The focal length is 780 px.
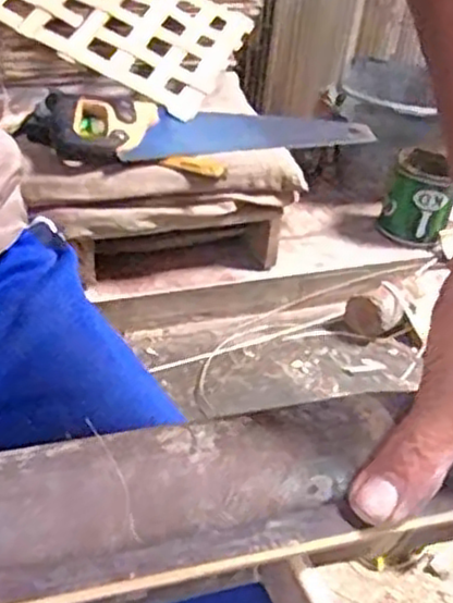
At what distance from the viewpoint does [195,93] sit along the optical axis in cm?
101.0

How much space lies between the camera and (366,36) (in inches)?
52.78

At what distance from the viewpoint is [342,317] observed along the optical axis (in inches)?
40.67

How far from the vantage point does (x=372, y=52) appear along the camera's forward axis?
133.9 centimetres

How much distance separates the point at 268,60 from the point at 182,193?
557 mm

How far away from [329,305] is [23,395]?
69.1 centimetres

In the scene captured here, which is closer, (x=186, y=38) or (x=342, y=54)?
(x=186, y=38)

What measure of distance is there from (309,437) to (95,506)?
9.2 cm

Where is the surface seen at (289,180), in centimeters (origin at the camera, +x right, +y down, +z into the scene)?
(7.7, -15.0, 97.9)

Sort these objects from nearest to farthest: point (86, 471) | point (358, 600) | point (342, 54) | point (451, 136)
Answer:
point (86, 471)
point (451, 136)
point (358, 600)
point (342, 54)

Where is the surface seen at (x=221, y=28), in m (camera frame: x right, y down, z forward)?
(-0.008, -0.374, 1.083)

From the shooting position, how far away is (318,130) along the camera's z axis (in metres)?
1.08

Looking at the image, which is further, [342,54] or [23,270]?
[342,54]

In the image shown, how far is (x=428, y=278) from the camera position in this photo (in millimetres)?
1078

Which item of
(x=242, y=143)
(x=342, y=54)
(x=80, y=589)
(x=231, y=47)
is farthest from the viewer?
(x=342, y=54)

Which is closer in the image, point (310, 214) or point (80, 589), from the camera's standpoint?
point (80, 589)

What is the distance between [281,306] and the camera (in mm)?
1041

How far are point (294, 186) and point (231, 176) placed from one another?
0.308 feet

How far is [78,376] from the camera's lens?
0.41 m

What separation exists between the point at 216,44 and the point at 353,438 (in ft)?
2.82

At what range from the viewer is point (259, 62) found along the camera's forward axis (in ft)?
4.52

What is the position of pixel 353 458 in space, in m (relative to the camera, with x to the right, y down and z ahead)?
(0.050, 0.062, 0.310)

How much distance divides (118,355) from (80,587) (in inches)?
7.74
